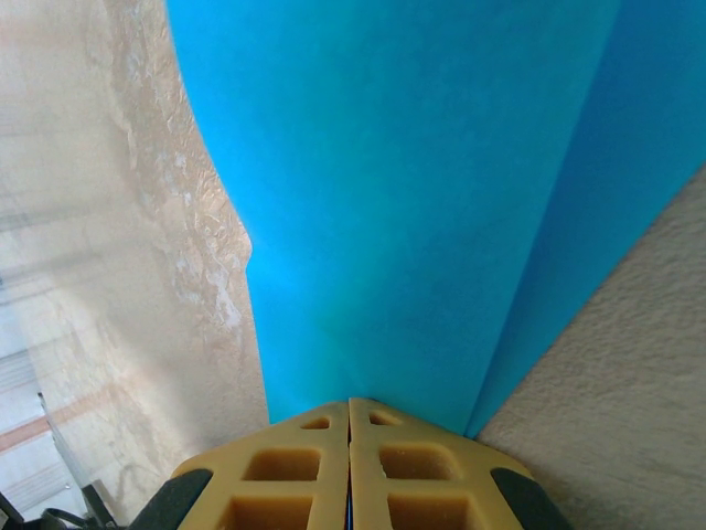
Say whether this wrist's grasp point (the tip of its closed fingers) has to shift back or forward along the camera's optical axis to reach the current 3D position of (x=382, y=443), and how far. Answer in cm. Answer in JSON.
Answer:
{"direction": "back", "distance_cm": 2.2}

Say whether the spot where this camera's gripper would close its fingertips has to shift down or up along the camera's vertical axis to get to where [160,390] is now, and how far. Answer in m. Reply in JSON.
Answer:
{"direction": "down", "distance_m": 0.022}

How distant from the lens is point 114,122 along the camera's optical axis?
141mm

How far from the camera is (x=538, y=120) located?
52 mm

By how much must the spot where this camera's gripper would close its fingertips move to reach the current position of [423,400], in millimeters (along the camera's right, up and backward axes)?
(13, 9, 14)

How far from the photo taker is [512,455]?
0.068 metres

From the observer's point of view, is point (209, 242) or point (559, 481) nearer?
point (559, 481)

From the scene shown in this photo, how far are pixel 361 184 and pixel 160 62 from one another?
0.234ft

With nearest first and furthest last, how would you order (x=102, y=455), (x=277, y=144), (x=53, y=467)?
(x=277, y=144)
(x=102, y=455)
(x=53, y=467)

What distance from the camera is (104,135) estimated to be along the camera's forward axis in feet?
0.493

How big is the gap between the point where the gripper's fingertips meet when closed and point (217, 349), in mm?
59

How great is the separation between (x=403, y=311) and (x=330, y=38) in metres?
0.047

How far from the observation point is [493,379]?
6.7 cm

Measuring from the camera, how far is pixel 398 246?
7.3 cm

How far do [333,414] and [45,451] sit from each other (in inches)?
29.97

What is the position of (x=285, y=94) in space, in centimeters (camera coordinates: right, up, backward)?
(-1.2, 3.1, -8.1)

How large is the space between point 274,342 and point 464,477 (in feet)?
0.194

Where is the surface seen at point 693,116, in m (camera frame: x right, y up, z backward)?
(0.034, 0.014, -0.043)

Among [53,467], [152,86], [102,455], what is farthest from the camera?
[53,467]

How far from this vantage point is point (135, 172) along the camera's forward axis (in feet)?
0.462

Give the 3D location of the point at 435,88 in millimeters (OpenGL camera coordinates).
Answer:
(12, 24, -60)

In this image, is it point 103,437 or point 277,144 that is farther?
point 103,437

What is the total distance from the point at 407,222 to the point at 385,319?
0.064 feet

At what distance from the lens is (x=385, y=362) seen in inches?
3.27

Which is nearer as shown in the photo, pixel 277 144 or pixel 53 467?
pixel 277 144

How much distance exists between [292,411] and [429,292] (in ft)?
0.189

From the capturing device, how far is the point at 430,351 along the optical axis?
75 millimetres
